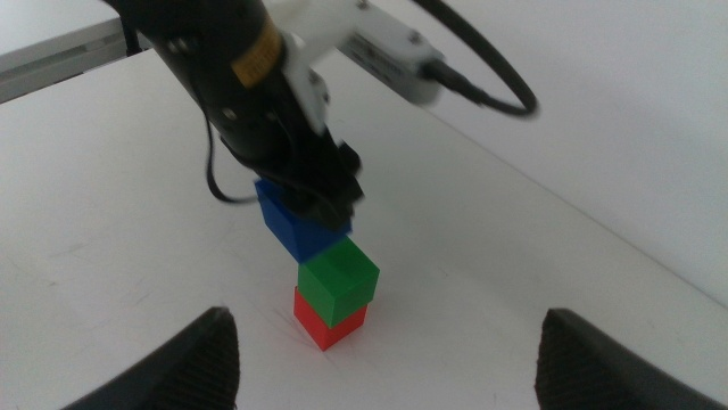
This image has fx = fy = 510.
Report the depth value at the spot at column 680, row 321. 565 millimetres
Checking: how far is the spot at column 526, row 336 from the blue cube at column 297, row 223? 309 millimetres
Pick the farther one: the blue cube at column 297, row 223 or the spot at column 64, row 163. the spot at column 64, row 163
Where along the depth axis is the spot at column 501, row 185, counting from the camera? 672 millimetres
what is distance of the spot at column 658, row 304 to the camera 576 millimetres
